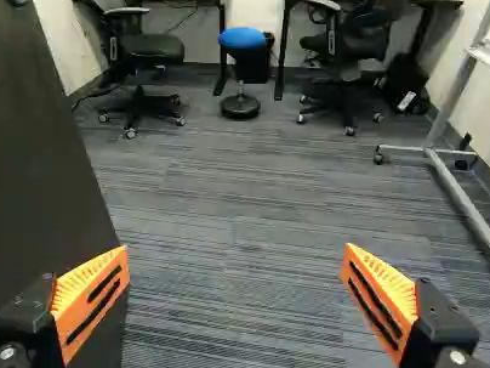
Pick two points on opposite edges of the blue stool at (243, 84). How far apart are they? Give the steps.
Real size ≈ 59.7 cm
Edge pixels: (243, 27), (243, 118)
Size in the image = 118 - 27 = 91 px
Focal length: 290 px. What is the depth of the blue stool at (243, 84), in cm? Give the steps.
Distance = focal length * real size / size in the image = 290 * 59.7 / 91 = 190.3 cm
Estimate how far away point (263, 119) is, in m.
2.194
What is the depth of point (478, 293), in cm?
109.9
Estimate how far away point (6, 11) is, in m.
0.503
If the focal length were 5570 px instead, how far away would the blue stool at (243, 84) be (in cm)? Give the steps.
Distance = focal length * real size / size in the image = 5570 * 59.7 / 91 = 3654.2 cm
